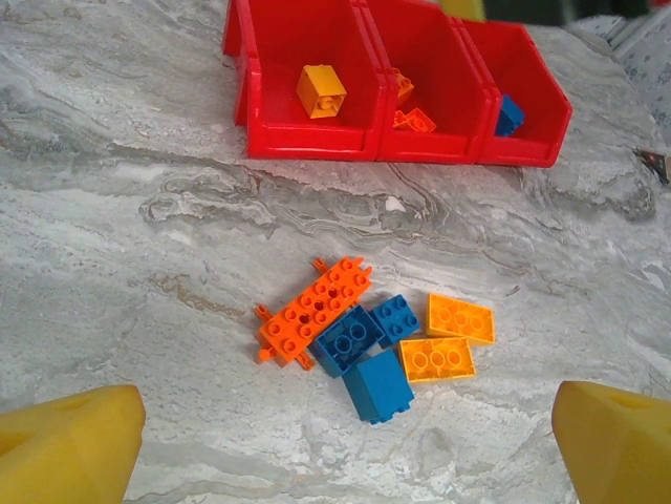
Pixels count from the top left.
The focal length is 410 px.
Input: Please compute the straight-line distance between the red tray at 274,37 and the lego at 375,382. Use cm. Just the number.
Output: 35.9
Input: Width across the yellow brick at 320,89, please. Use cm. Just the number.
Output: 4.2
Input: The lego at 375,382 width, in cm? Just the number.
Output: 4.2
